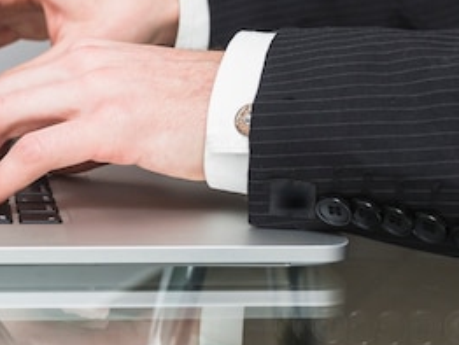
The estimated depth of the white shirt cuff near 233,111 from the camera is 0.73 m.
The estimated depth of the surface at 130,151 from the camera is 0.73 m.
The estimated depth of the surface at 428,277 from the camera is 0.71 m.
